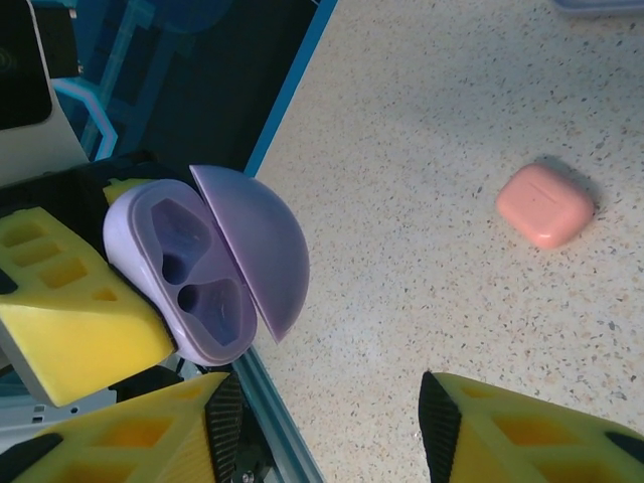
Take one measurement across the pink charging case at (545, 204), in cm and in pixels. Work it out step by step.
Physical size ≈ 5.8 cm
Edge pixels: (513, 175), (578, 233)
Size in pixels = √((578 − 513)² + (233 − 175)²) = 87 px
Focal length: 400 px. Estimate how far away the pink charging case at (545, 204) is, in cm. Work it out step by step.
Depth = focal length × physical size ÷ size in pixels = 400 × 5.8 ÷ 87 = 26.7 cm
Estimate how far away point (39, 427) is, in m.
0.365
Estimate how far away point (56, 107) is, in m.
0.143
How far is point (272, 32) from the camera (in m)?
0.637
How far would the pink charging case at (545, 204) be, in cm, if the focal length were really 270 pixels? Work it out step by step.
Depth = focal length × physical size ÷ size in pixels = 270 × 5.8 ÷ 87 = 18.0 cm
